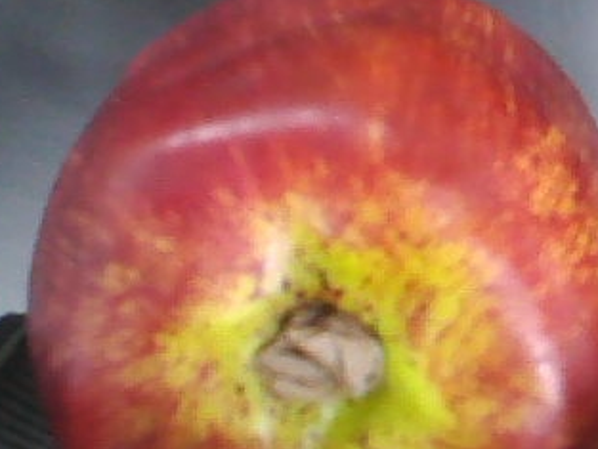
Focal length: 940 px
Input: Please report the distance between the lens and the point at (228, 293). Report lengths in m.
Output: roughly 0.098 m
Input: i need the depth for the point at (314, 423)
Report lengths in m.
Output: roughly 0.103 m
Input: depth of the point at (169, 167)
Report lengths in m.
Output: roughly 0.095 m
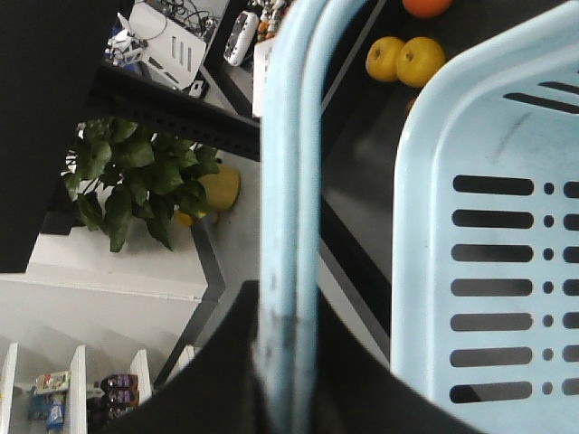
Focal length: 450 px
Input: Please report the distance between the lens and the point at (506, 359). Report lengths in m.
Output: roughly 0.232 m
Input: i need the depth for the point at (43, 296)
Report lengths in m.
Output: roughly 2.073 m
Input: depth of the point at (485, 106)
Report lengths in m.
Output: roughly 0.203 m
